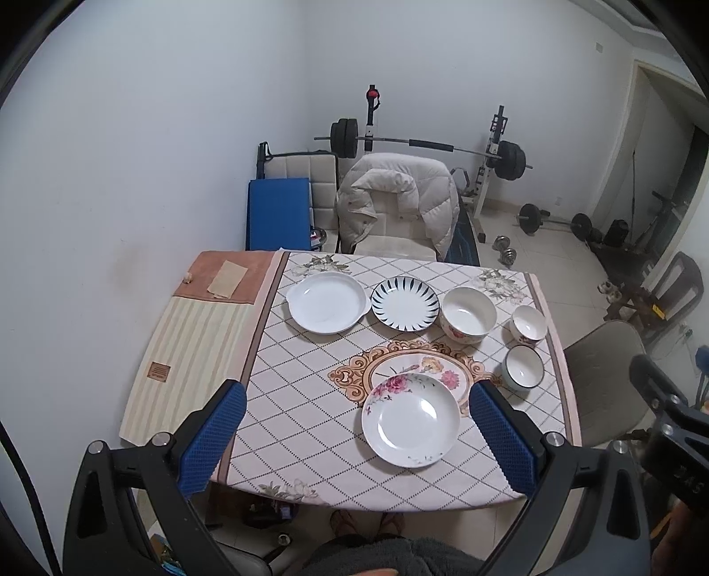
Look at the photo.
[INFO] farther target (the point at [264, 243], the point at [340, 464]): The point at [264, 243]
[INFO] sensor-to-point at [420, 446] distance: 49.3 centimeters
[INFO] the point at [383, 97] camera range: 174.2 centimeters
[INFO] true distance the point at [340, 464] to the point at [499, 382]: 41.7 centimeters
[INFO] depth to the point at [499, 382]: 58.1 centimeters
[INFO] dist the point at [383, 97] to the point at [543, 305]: 197.8 centimeters
